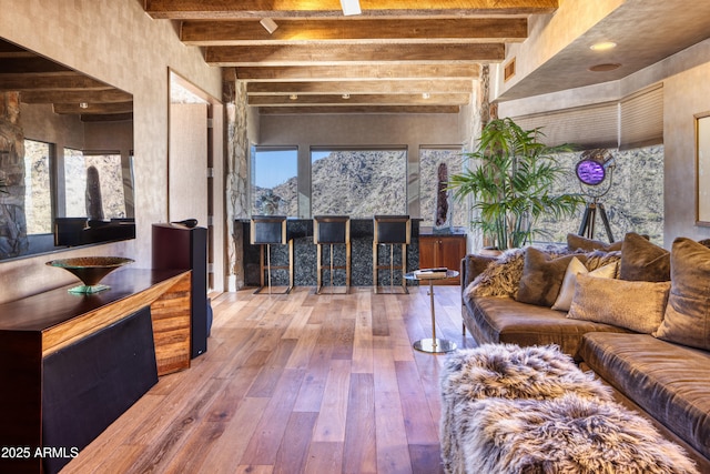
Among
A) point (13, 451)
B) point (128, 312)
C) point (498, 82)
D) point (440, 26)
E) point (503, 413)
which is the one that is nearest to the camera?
point (503, 413)

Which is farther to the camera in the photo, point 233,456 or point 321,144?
point 321,144

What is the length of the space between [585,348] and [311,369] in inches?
66.0

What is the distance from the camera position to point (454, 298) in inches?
233

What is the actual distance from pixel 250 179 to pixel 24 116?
597 cm

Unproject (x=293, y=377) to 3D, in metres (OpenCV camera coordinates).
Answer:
(-0.39, 0.89, 3.09)

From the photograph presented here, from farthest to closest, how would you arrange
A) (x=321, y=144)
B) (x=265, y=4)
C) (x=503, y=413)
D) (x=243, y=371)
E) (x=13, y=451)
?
(x=321, y=144), (x=265, y=4), (x=243, y=371), (x=13, y=451), (x=503, y=413)

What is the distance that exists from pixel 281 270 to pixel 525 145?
355 centimetres

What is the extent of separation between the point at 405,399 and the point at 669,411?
1.32m

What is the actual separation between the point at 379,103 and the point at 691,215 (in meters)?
4.85

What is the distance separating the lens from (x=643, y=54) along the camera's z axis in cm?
398

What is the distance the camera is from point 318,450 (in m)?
2.16

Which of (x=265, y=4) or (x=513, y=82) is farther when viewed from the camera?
(x=513, y=82)

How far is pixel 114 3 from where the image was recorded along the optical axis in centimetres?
350

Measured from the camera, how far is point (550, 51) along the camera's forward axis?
4.06 m

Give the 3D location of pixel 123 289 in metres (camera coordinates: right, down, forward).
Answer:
(-1.29, 0.29, 2.73)

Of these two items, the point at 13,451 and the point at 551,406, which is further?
the point at 13,451

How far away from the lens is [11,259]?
2410mm

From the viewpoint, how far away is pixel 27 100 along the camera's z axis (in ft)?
8.13

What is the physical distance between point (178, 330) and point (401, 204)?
5.96 m

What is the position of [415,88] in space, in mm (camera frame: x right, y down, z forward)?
(855, -2101, 6930)

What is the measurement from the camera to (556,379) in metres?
1.73

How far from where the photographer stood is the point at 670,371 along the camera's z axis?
76.6 inches
